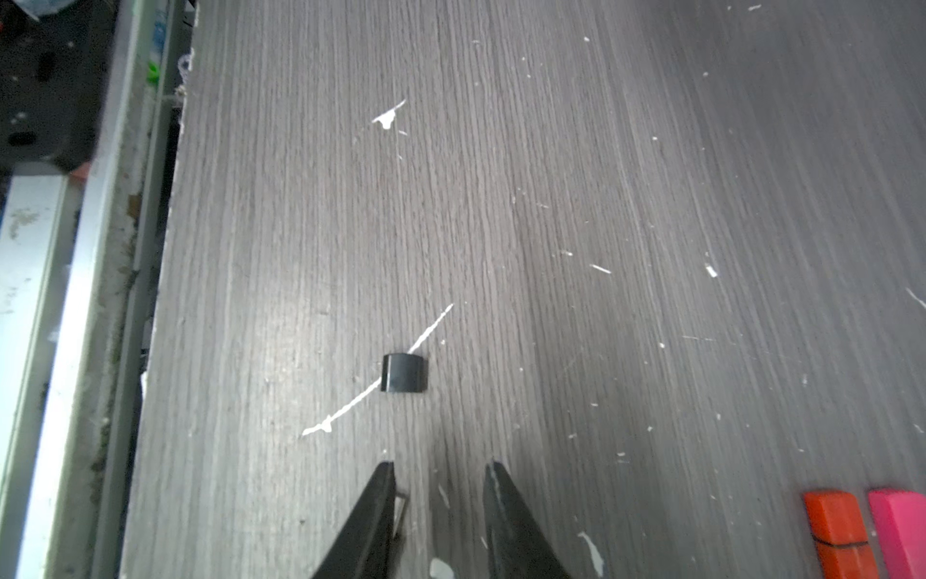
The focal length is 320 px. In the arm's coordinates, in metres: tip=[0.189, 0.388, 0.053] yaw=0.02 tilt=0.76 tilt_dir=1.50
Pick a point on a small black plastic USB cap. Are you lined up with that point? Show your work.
Small black plastic USB cap: at (403, 372)
Spot straight below the gripper: (439, 454)
Offset right in the picture ≈ -0.015 m
Offset up in the picture ≈ 0.030 m
Picture right, in the arm's axes = (cos(yaw), sin(yaw)) = (cos(0.02), sin(0.02)) = (1.000, 0.020)
Picture up, in the arm's axes = (-sin(yaw), cos(yaw)) = (-0.020, 1.000)
Move = offset right * picture right + offset up * picture up = -0.015 * (1.000, 0.020) + 0.030 * (-0.020, 1.000) = (-0.016, 0.030) m
Goal = tip + move = (0.189, 0.388) + (-0.016, 0.030) = (0.173, 0.418) m
Distance to move = sqrt((-0.016)^2 + 0.030^2) = 0.034 m
Lined up (within 0.02 m)? 0.034 >= 0.02, so no
